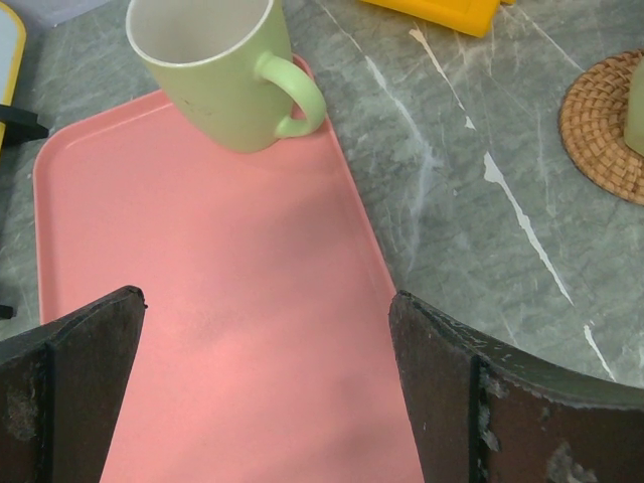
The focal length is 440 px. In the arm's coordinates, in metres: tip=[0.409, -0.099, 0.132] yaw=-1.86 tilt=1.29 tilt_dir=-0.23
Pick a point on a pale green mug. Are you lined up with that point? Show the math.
Pale green mug: pixel (227, 65)
Going straight down, the gripper lands at: (311, 348)
Gap right in the image ≈ -0.025 m
Gap up in the image ≈ 0.120 m
Image right, in the arm's axes = (cos(yaw), sin(yaw)) = (cos(-1.86), sin(-1.86)) = (-0.285, -0.958)
Image up, in the arm's axes = (-sin(yaw), cos(yaw)) = (0.958, -0.285)
Move = gap right × image right + gap up × image up = -0.025 × (-0.285, -0.958) + 0.120 × (0.958, -0.285) = (0.122, -0.010) m
Target = tip + move = (0.409, -0.099) + (0.122, -0.010) = (0.531, -0.109) m
Length of the move = √(0.122² + (-0.010)²) = 0.122 m
Lined up (within 0.02 m)? 0.122 ≥ 0.02, so no
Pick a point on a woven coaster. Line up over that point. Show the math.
Woven coaster: pixel (633, 178)
Going straight down, the gripper lands at: (311, 348)
Gap right in the image ≈ 0.184 m
Gap up in the image ≈ 0.088 m
Image right, in the arm's axes = (cos(yaw), sin(yaw)) = (cos(-1.86), sin(-1.86)) = (-0.285, -0.958)
Image up, in the arm's axes = (-sin(yaw), cos(yaw)) = (0.958, -0.285)
Move = gap right × image right + gap up × image up = 0.184 × (-0.285, -0.958) + 0.088 × (0.958, -0.285) = (0.032, -0.201) m
Target = tip + move = (0.409, -0.099) + (0.032, -0.201) = (0.441, -0.300) m
Length of the move = √(0.032² + (-0.201)²) = 0.204 m
Lined up before the move (within 0.02 m)? 0.204 ≥ 0.02, so no
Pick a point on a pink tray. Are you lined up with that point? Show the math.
Pink tray: pixel (263, 403)
Going straight down, the gripper lands at: (311, 348)
Gap right in the image ≈ -0.029 m
Gap up in the image ≈ -0.030 m
Image right, in the arm's axes = (cos(yaw), sin(yaw)) = (cos(-1.86), sin(-1.86)) = (-0.285, -0.958)
Image up, in the arm's axes = (-sin(yaw), cos(yaw)) = (0.958, -0.285)
Move = gap right × image right + gap up × image up = -0.029 × (-0.285, -0.958) + (-0.030) × (0.958, -0.285) = (-0.020, 0.036) m
Target = tip + move = (0.409, -0.099) + (-0.020, 0.036) = (0.389, -0.063) m
Length of the move = √((-0.020)² + 0.036²) = 0.041 m
Lined up (within 0.02 m)? 0.041 ≥ 0.02, so no
